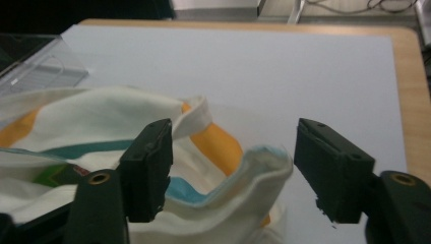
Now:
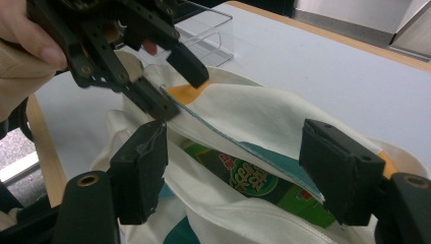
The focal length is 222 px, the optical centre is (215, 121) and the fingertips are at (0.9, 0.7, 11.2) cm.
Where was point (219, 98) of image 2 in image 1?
[54, 116]
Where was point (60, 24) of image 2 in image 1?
out of view
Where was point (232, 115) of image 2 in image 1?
[73, 126]
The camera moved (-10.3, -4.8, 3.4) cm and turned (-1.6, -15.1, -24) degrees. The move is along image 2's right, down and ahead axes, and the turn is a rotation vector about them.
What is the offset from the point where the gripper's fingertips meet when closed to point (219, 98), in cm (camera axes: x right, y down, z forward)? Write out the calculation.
Same point in image 1: (54, 116)
Lens distortion: small
Corrected for the turn = (54, 116) rotated by (1.6, 15.1, 24) degrees = (143, 65)
Shift in x = 143 − 219 = -76 px
Pixels from centre = 143 − 215 = -72 px
Depth = (focal length × move right − pixels from centre × move ahead) ÷ shift = (222 × (-10.3) − (-72) × 3.4) ÷ (-76) = (-2286.6 − (-244.8)) ÷ (-76) = -2041.8 ÷ (-76) = 26.9 cm
Right of the camera = (x − centre x) × depth ÷ focal length = (219 − 215) × 26.9 ÷ 222 = 0.5 cm
Down from the camera = (y − centre y) × depth ÷ focal length = (98 − 121) × 26.9 ÷ 222 = -2.8 cm
Offset = (right, down, depth) − fingertips = (0.5, -2.8, 26.9) − (0.9, 0.7, 11.2) = (-0.4, -3.5, 15.7) cm
Is that point where the fingertips would close? no
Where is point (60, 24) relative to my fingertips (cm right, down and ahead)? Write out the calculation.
Same point in image 1: out of view, so can't triangulate
Estimated depth ≈ 13.9 cm
Right of the camera = (x − centre x) × depth ÷ focal length = (60 − 215) × 13.9 ÷ 222 = -9.7 cm
Down from the camera = (y − centre y) × depth ÷ focal length = (24 − 121) × 13.9 ÷ 222 = -6.1 cm
Offset = (right, down, depth) − fingertips = (-9.7, -6.1, 13.9) − (0.9, 0.7, 11.2) = (-10.6, -6.8, 2.7) cm
Is that point where the fingertips would close? no
